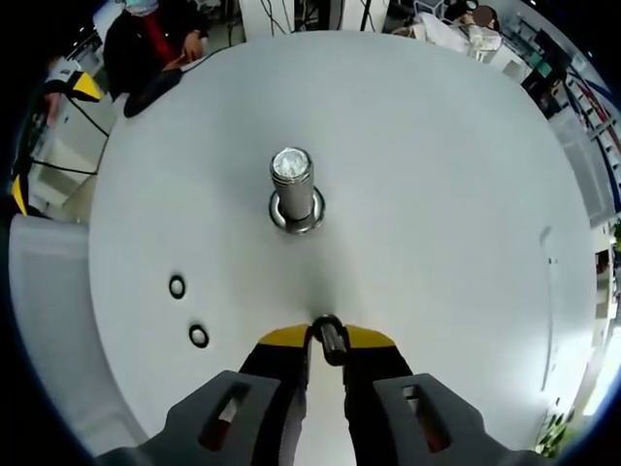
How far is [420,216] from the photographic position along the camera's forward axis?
0.490 feet

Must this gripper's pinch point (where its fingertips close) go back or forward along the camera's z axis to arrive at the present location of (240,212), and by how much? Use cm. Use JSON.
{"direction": "forward", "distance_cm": 1.9}

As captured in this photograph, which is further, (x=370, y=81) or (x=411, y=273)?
(x=370, y=81)

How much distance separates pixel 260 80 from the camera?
0.18 meters

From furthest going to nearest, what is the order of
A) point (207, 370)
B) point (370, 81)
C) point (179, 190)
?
point (370, 81)
point (179, 190)
point (207, 370)

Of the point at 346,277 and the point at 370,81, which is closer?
the point at 346,277

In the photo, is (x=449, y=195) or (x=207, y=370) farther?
(x=449, y=195)

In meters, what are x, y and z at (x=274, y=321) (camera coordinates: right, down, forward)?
(-0.030, 0.057, 0.129)

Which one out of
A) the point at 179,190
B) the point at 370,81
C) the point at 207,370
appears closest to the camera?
the point at 207,370

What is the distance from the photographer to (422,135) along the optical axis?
0.556ft

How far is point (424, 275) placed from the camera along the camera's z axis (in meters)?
0.14

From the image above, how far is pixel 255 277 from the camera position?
0.14 metres

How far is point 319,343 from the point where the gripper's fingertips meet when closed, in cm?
1.0

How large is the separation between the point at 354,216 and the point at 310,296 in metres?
0.07

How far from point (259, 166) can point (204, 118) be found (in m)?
0.10

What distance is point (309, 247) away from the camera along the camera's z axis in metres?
0.14

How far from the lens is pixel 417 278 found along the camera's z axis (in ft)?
0.46

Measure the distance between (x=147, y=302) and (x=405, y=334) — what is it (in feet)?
0.69

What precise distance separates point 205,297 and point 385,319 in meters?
0.13

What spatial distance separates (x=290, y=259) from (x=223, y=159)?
0.10 m

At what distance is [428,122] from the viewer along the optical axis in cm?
17.5

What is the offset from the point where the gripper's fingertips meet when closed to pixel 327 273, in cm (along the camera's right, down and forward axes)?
(0.2, -3.8, 1.2)

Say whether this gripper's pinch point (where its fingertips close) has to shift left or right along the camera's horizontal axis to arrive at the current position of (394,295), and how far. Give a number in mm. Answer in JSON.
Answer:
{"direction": "right", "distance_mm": 50}

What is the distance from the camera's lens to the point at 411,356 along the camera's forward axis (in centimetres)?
12.5

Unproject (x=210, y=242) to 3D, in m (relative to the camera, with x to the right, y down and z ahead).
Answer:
(-0.081, 0.003, 0.139)

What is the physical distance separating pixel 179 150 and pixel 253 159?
86 millimetres

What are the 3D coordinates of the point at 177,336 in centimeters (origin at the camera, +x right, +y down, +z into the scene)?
(-11.2, 7.8, 12.1)
